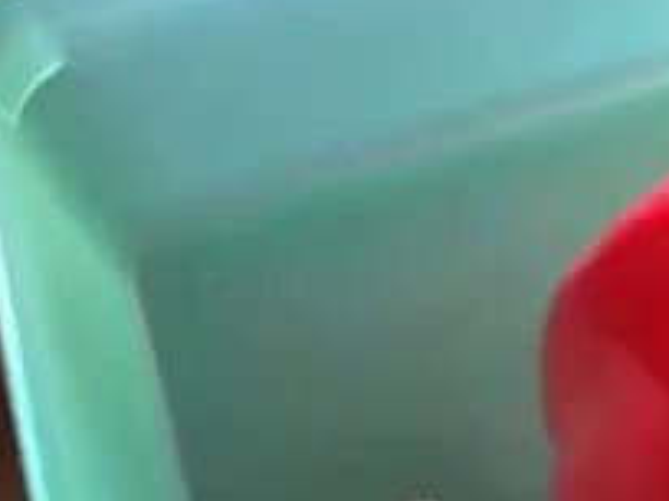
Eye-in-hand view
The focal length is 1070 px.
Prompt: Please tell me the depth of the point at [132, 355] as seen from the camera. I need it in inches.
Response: 8.7 inches

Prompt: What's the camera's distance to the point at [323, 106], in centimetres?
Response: 22.9 centimetres

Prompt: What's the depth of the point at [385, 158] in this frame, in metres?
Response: 0.245 metres

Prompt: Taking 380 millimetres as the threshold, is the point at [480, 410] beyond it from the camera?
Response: no

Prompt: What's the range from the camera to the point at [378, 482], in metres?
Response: 0.210 metres

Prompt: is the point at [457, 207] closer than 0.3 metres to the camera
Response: yes

